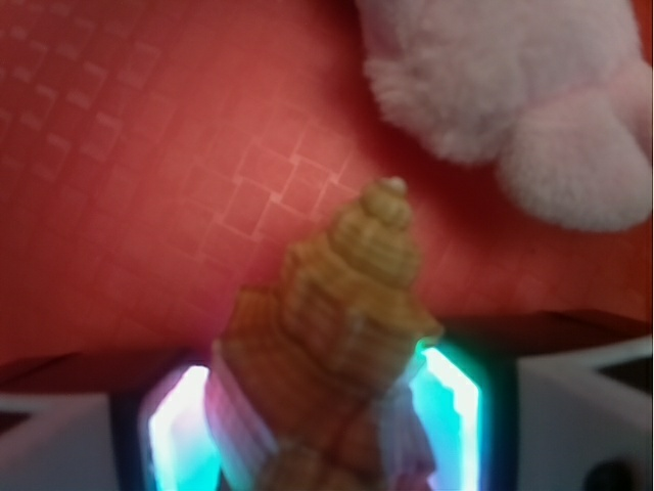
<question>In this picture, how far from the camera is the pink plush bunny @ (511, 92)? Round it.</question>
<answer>About 4 centimeters.</answer>
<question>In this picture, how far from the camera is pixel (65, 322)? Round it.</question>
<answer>About 7 centimeters.</answer>
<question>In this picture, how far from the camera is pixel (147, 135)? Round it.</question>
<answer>About 7 centimeters.</answer>
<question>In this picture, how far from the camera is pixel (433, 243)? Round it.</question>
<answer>About 7 centimeters.</answer>
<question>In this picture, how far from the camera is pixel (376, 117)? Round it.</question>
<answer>About 7 centimeters.</answer>
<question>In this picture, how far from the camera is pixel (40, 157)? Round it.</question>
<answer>About 7 centimeters.</answer>
